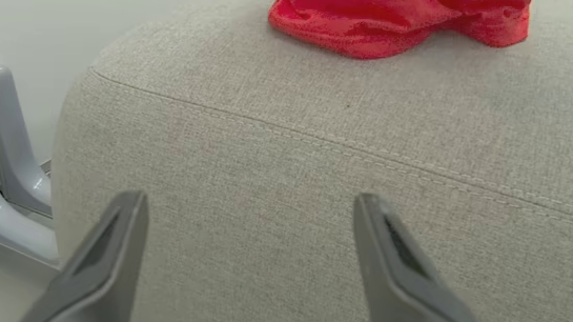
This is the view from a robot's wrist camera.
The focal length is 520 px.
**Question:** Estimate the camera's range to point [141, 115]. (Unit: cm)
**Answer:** It's roughly 34.9cm from the lens.

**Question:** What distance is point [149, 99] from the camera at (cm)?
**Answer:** 35.0cm, roughly.

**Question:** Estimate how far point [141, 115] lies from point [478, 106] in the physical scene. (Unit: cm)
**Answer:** It's about 21.5cm.

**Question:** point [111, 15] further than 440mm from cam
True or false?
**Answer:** true

